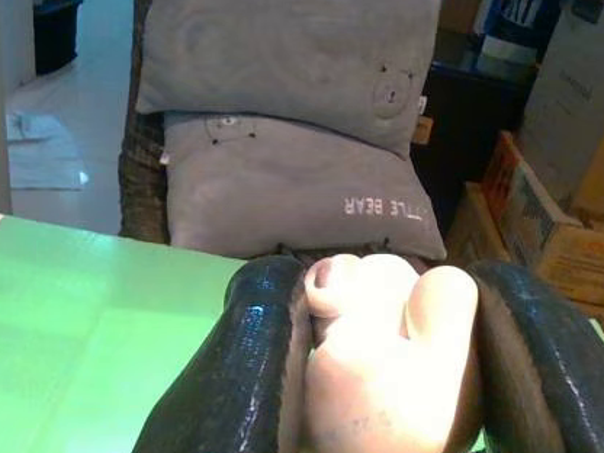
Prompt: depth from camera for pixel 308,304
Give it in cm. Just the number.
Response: 9.3

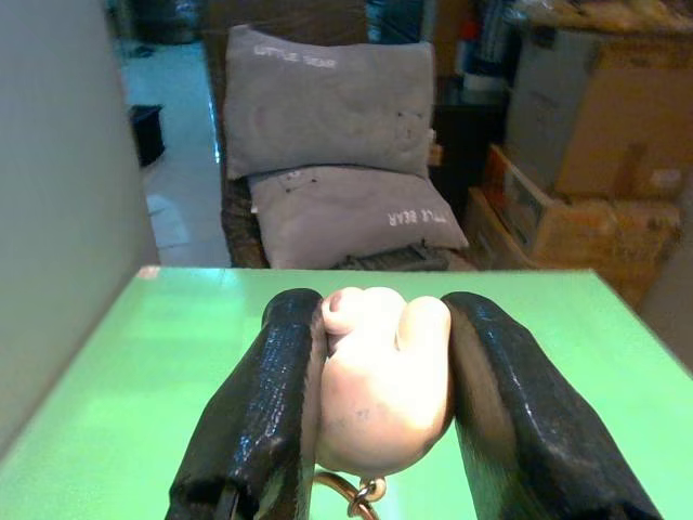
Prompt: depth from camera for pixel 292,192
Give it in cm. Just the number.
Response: 81.1

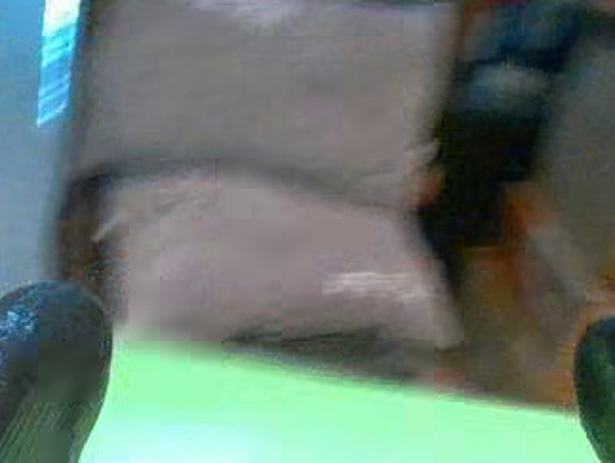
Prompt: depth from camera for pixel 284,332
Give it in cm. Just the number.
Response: 84.0

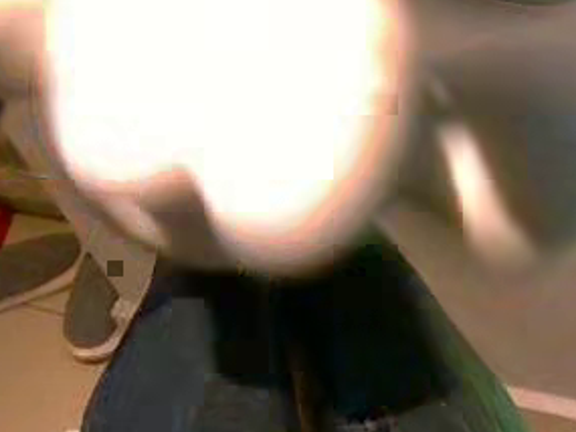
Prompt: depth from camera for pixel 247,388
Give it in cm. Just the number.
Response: 6.5

